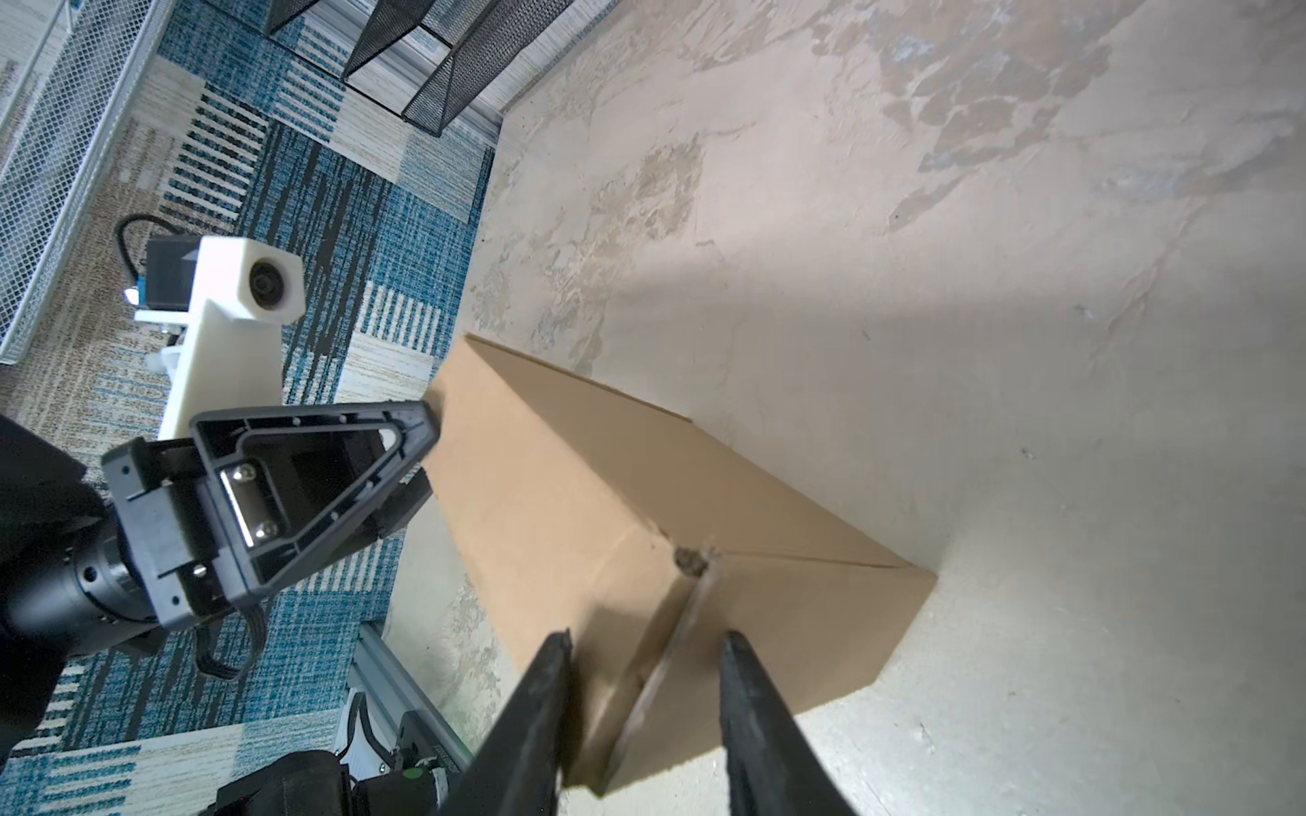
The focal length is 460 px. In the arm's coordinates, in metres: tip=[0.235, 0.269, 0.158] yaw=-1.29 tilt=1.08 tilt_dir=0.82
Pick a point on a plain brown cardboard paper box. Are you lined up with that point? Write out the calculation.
Plain brown cardboard paper box: pixel (628, 536)
Going straight down, the gripper lands at: (640, 665)
Error right in the picture ≈ 0.004 m
Error up in the picture ≈ 0.023 m
Picture right, in the arm's axes = (cos(yaw), sin(yaw)) = (cos(-1.29), sin(-1.29)) = (0.277, -0.961)
Picture up, in the arm's axes = (-sin(yaw), cos(yaw)) = (0.961, 0.277)
Move = error right × picture right + error up × picture up = 0.004 × (0.277, -0.961) + 0.023 × (0.961, 0.277) = (0.023, 0.003) m
New position = tip + move = (0.235, 0.269) + (0.023, 0.003) = (0.258, 0.272) m
Distance to move = √(0.023² + 0.003²) = 0.023 m
Lined up (within 0.02 m)? 0.023 ≥ 0.02, so no
